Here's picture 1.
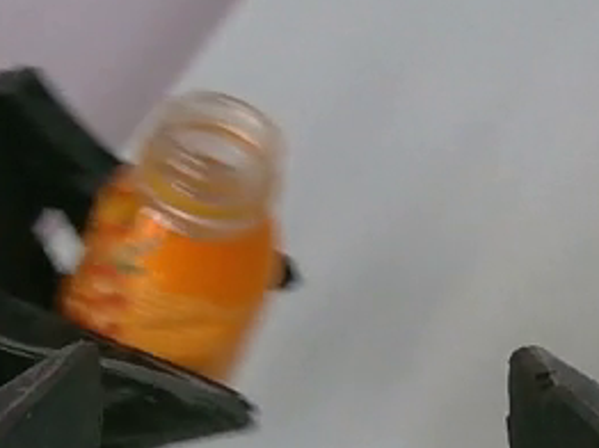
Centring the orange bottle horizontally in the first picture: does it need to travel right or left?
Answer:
right
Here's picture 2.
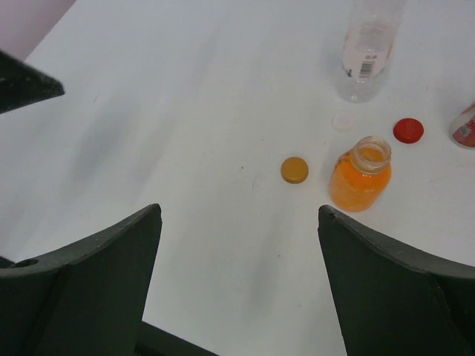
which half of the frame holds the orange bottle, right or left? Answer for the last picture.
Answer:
right
